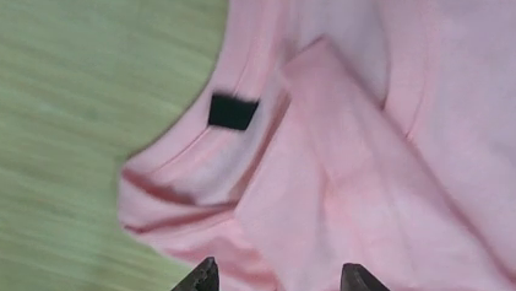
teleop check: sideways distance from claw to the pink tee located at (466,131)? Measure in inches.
That's 3.3 in to the right.
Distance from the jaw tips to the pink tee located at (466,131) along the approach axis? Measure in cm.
Looks like 9.0 cm.
